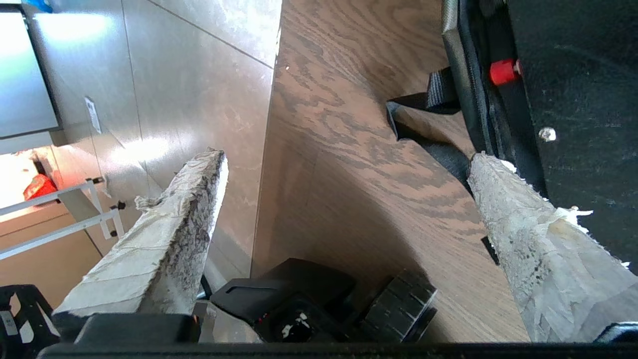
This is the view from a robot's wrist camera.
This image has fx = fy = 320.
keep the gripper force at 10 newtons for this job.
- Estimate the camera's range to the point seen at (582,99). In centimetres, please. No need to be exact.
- 18 centimetres.
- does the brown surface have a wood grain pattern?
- yes, it does.
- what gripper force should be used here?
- it should be 10 newtons.
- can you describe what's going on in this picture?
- two worn, pale gripper fingers reach in over a brown wood-grain surface. a black item with straps and a bit of red sits at the right, and a shiny tiled floor shows on the left. some black gripper parts run along the bottom edge.
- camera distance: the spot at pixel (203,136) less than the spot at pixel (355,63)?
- No.
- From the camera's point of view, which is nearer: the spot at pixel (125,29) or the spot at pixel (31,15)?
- The spot at pixel (125,29).
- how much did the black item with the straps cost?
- the photo doesn't show what it cost, so i can't tell.
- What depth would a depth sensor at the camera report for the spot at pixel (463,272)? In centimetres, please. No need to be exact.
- 44 centimetres.
